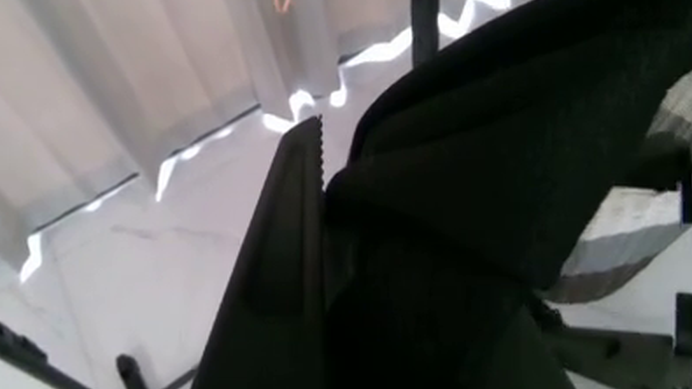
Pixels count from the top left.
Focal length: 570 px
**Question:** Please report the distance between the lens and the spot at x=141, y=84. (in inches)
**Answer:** 53.1in

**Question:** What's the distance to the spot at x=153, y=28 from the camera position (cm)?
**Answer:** 125.4cm

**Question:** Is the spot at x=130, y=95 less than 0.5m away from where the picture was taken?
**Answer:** no

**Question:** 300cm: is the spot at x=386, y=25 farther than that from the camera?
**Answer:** no

